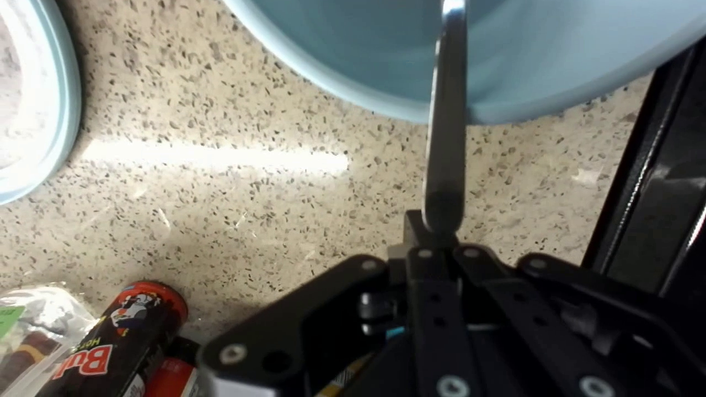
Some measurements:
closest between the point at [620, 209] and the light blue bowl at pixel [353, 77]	the light blue bowl at pixel [353, 77]
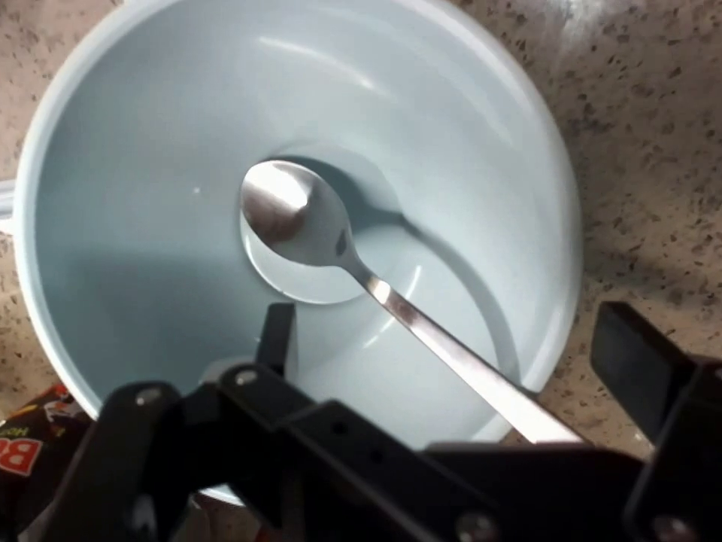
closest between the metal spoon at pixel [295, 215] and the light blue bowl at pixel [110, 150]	the light blue bowl
